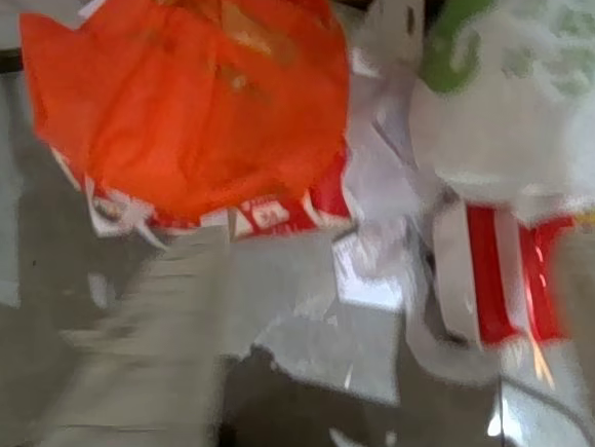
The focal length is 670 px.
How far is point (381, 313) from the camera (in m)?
0.773
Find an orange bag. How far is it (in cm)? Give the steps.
Pixel: (193, 87)
Opposite edges: (35, 111), (345, 52)
Size in pixels = √((345 − 35)² + (111 − 52)²) = 316 px
True size ≈ 23.9 cm
Depth = focal length × true size ÷ size in pixels = 670 × 23.9 ÷ 316 = 50.7 cm
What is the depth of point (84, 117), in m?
0.484
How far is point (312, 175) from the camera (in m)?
0.548
